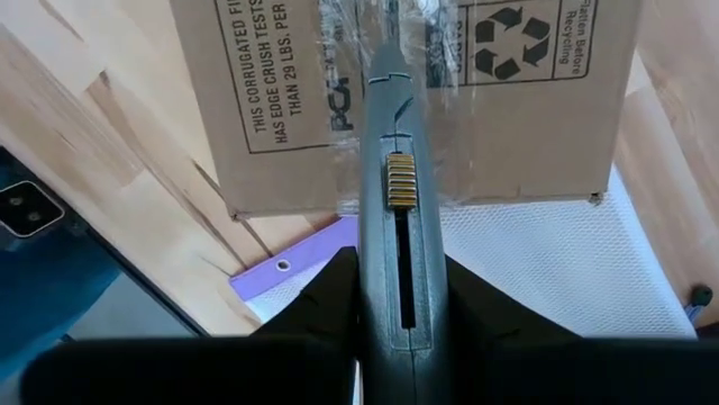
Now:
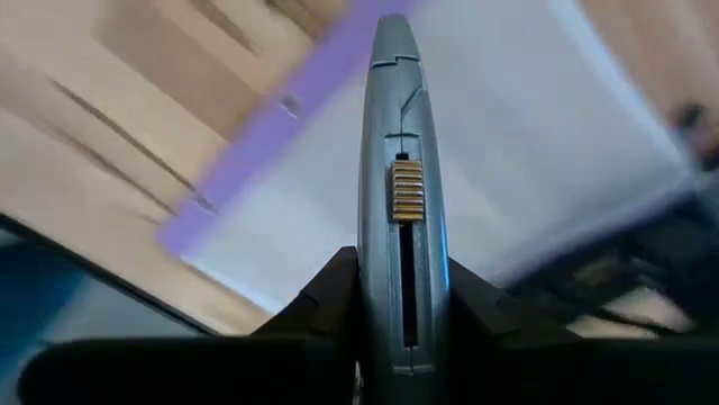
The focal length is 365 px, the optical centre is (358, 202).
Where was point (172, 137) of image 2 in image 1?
[269, 217]
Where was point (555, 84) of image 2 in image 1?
[595, 249]
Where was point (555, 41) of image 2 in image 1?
[602, 219]
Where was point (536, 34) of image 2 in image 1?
[588, 211]
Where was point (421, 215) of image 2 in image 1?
moved
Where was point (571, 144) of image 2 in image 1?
[598, 295]
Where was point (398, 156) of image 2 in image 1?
moved
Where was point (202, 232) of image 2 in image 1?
[268, 293]
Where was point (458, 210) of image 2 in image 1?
hidden
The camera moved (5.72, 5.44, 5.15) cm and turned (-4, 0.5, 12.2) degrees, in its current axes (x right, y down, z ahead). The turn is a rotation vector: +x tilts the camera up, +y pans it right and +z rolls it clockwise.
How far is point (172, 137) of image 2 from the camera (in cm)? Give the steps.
In image 1: (269, 217)
Lens distortion: small
With the camera's turn undone = (269, 217) rotated by (4, -0.5, -12.2) degrees = (268, 211)
Shift in x = 268 - 172 = 96 px
Pixels from centre = 268 - 358 = -90 px
Depth = (focal length × move right - pixels from centre × move ahead) / shift = (365 × 5.72 - (-90) × 5.15) / 96 = (2087.8 - (-463.5)) / 96 = 2551.3 / 96 = 26.6 cm
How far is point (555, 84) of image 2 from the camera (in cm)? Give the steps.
In image 1: (595, 249)
Lens distortion: small
With the camera's turn undone = (595, 249) rotated by (4, -0.5, -12.2) degrees = (592, 173)
Shift in y = 173 - 84 = 89 px
Pixels from centre = 173 - 202 = -29 px
Depth = (focal length × move down - pixels from centre × move ahead) / shift = (365 × 5.44 - (-29) × 5.15) / 89 = (1985.6 - (-149.35)) / 89 = 2134.95 / 89 = 24.0 cm
